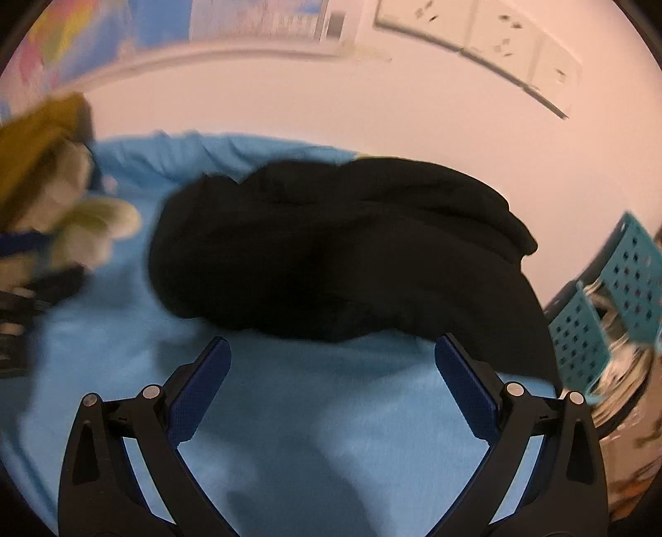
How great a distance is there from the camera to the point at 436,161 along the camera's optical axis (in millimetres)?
302

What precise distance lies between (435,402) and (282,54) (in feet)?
1.151

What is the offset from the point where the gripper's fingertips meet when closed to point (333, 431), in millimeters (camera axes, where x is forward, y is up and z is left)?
(-3, -58, 1)

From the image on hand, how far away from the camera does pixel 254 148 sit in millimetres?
257

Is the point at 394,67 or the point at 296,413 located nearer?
the point at 296,413

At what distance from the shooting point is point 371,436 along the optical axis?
0.127 metres

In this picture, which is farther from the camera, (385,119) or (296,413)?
(385,119)

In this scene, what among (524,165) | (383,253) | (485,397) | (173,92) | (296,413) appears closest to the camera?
(485,397)

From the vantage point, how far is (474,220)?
27.1cm

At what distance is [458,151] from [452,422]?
311 millimetres

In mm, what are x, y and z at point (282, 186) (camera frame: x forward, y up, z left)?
(233, 76, 47)

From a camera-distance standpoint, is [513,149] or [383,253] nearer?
[383,253]

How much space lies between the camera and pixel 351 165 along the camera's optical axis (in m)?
0.249

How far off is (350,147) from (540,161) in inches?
11.55

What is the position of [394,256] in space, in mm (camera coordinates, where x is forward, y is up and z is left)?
(178, 8, -43)

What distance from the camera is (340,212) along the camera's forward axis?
0.185 m

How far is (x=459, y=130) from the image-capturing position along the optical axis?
265mm

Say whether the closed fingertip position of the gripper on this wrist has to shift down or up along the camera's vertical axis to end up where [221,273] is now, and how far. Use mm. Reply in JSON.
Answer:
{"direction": "up", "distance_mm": 33}

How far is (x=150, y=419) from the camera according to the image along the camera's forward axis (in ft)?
0.167

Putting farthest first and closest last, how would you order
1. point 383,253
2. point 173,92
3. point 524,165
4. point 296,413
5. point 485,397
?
point 524,165 → point 173,92 → point 383,253 → point 296,413 → point 485,397

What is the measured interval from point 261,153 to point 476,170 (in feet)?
0.933

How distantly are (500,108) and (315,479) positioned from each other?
409 millimetres

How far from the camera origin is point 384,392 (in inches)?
5.77

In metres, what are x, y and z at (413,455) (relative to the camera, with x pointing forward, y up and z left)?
(0.121, -0.115, -0.050)

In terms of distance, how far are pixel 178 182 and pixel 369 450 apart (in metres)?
0.322

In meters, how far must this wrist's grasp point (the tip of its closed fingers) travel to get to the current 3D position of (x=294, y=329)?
0.039

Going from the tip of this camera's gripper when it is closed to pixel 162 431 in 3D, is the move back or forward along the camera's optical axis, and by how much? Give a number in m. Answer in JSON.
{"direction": "back", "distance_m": 0.081}
